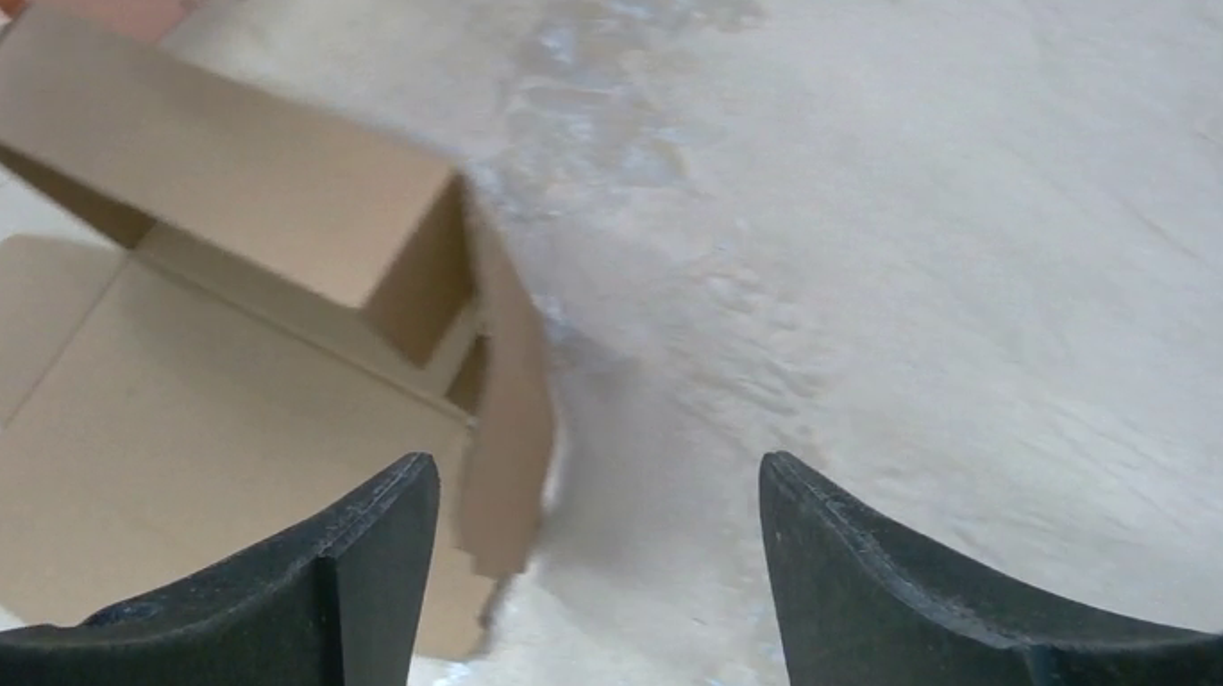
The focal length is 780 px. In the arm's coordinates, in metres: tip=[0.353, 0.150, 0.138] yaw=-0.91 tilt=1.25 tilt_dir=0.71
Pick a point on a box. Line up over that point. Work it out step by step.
Box: pixel (213, 365)
Going straight down, the gripper lands at: (651, 557)
Offset right in the image: about -0.174 m
Offset up in the image: about 0.079 m
Image right, in the arm's axes = (cos(yaw), sin(yaw)) = (cos(-0.91), sin(-0.91)) = (0.614, -0.790)
Image up, in the arm's axes = (-sin(yaw), cos(yaw)) = (0.790, 0.614)
Move = offset right * image right + offset up * image up = -0.174 * (0.614, -0.790) + 0.079 * (0.790, 0.614) = (-0.044, 0.186) m
Target = tip + move = (0.353, 0.150) + (-0.044, 0.186) = (0.309, 0.336) m
Length of the move = sqrt((-0.044)^2 + 0.186^2) = 0.191 m
Lined up before the move (within 0.02 m)? 0.191 >= 0.02, so no
